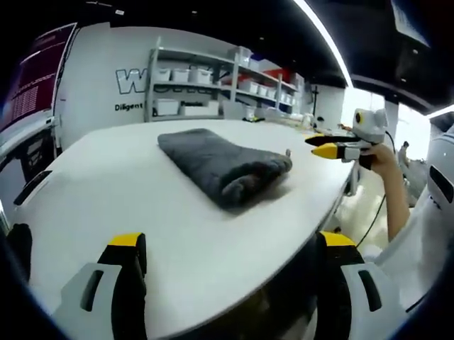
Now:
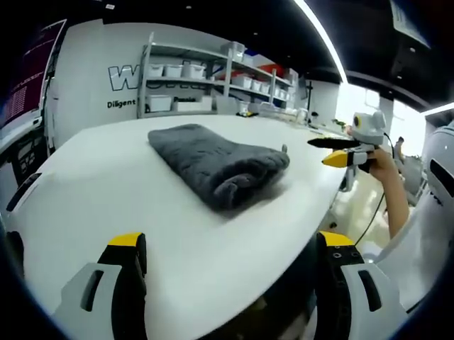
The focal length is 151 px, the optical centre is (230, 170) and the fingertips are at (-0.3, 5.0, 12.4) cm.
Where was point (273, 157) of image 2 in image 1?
[276, 160]
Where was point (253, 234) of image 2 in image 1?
[256, 231]
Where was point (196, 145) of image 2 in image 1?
[204, 148]
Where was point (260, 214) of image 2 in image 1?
[264, 214]
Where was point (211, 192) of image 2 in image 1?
[218, 192]
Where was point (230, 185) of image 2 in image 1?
[237, 185]
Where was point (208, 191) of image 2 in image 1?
[215, 191]
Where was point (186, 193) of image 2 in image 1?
[195, 193]
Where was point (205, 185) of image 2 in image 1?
[213, 185]
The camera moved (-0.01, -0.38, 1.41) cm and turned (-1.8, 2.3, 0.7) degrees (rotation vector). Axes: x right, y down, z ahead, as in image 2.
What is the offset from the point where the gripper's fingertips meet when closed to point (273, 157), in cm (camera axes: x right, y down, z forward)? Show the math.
In image 1: (276, 160)
Lens distortion: small
Corrected for the turn = (276, 160) rotated by (1.8, -2.3, -0.7) degrees = (269, 155)
Shift in x = 269 - 273 = -4 px, too small to triangulate
Depth by eye ~ 19.8 cm
Right of the camera ~ 5.8 cm
Down from the camera ~ -1.7 cm
From the fingertips = (right, down, depth) - fingertips = (5.8, -1.7, 19.8) - (-0.3, 5.0, 12.4) = (6.1, -6.7, 7.4) cm
Between the fingers? no
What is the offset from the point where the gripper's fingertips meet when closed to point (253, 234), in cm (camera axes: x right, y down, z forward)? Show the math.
In image 1: (256, 231)
Lens distortion: small
Corrected for the turn = (256, 231) rotated by (1.8, -2.3, -0.7) degrees = (250, 225)
Shift in y = 225 - 234 = -9 px, too small to triangulate
Depth by eye ~ 13.7 cm
Right of the camera ~ 2.3 cm
Down from the camera ~ 6.4 cm
From the fingertips = (right, down, depth) - fingertips = (2.3, 6.4, 13.7) - (-0.3, 5.0, 12.4) = (2.6, 1.4, 1.3) cm
Between the fingers? maybe
